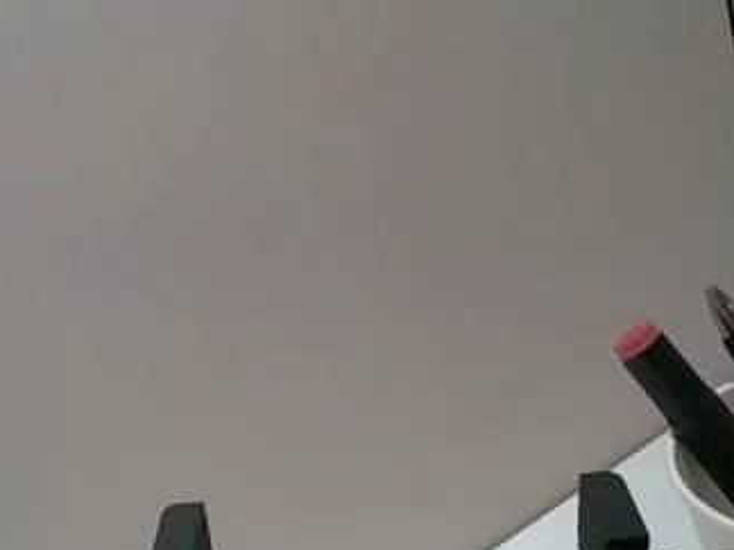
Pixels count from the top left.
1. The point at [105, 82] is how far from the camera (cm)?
30.2 centimetres
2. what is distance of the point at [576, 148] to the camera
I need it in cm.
40.8 centimetres
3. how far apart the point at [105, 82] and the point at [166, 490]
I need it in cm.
15.3 centimetres
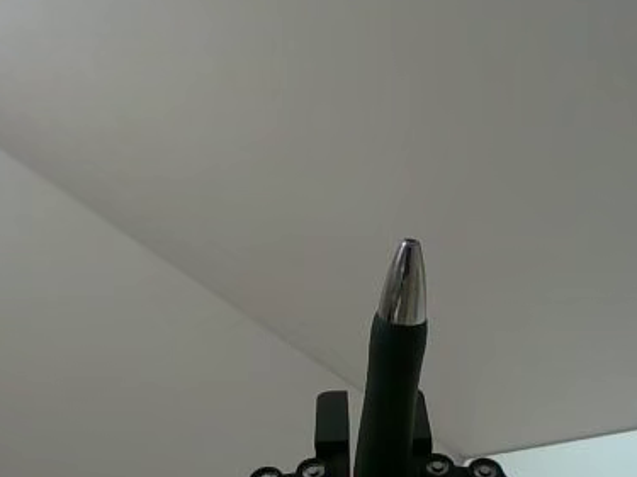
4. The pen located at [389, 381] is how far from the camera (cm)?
13.8 centimetres
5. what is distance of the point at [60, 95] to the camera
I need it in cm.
57.9 centimetres
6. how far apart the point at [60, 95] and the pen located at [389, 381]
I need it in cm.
52.2 centimetres
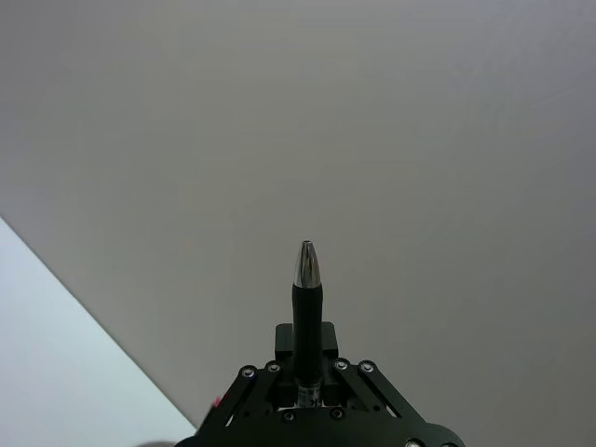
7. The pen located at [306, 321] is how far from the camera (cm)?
13.5 centimetres
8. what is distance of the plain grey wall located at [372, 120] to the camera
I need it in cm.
31.9 centimetres
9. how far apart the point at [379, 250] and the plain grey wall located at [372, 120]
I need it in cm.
11.4 centimetres
